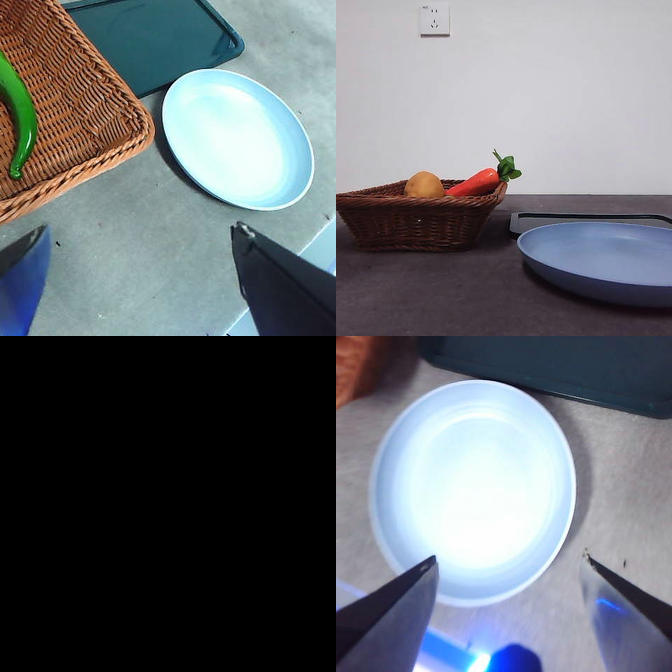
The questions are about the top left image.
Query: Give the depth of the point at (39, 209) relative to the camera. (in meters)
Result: 0.344
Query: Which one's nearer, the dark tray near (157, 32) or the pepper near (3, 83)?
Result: pepper
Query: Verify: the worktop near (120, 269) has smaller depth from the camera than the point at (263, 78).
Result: yes
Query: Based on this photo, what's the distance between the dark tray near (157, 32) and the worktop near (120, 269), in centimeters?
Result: 33.3
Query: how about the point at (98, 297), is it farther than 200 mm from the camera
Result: yes
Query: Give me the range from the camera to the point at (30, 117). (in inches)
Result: 13.9
